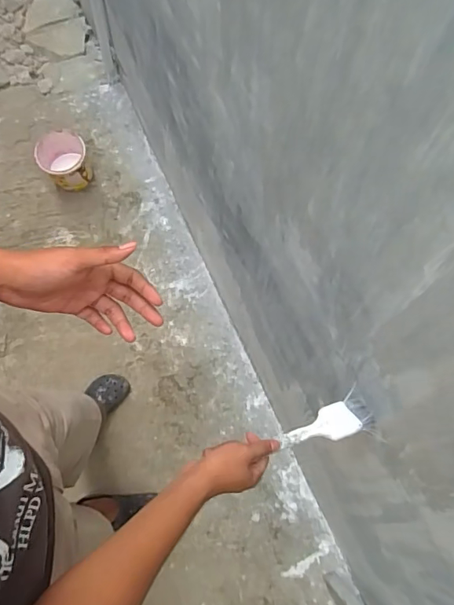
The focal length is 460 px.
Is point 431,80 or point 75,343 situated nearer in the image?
point 431,80

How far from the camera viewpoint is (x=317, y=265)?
2.412ft

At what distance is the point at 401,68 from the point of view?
42.0 centimetres

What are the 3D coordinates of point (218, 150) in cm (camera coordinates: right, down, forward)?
(-1.7, -31.9, 97.3)

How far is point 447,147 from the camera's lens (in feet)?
1.31

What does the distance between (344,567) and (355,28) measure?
1.27 metres

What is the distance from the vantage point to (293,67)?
58.9 centimetres

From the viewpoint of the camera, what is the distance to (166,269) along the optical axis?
5.211ft

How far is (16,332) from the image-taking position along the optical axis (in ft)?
4.89

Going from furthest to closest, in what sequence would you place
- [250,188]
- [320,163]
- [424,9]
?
[250,188]
[320,163]
[424,9]

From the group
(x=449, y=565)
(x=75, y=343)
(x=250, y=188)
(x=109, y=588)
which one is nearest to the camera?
(x=109, y=588)

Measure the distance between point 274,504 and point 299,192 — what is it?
38.69 inches

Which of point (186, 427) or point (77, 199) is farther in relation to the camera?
point (77, 199)

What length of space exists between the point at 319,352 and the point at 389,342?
269 mm

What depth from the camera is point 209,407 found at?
1.44 metres

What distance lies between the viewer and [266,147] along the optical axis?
746mm

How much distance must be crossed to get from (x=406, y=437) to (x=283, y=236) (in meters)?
0.38

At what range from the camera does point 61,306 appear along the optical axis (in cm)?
50.4

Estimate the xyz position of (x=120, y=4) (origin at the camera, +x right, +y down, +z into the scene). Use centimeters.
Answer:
(-30.0, -83.9, 130.5)

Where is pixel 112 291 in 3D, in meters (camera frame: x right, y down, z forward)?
(-0.128, -0.013, 0.520)

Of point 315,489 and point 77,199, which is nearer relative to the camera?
point 315,489

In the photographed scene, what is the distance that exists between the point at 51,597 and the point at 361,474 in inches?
25.17

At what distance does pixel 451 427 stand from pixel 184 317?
3.461 ft
